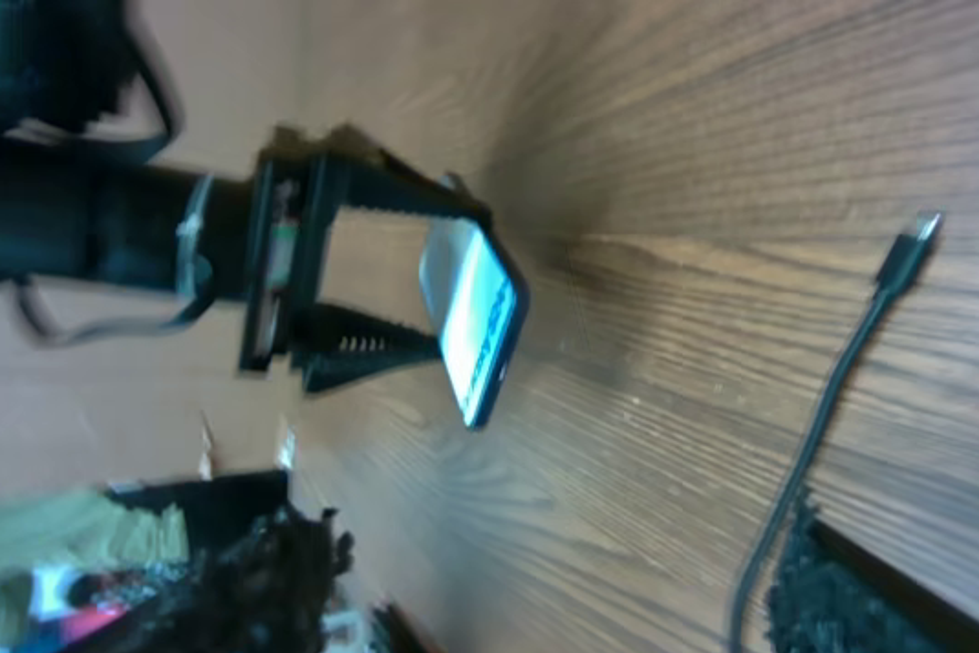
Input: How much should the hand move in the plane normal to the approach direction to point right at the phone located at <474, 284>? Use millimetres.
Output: left: 41 mm, down: 26 mm
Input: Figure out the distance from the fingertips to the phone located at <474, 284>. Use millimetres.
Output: 196 mm
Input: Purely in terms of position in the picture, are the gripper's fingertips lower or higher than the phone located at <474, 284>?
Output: lower
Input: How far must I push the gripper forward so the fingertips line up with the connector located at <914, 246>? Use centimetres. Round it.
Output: 12 cm
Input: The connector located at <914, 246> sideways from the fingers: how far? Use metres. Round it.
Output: right: 0.12 m
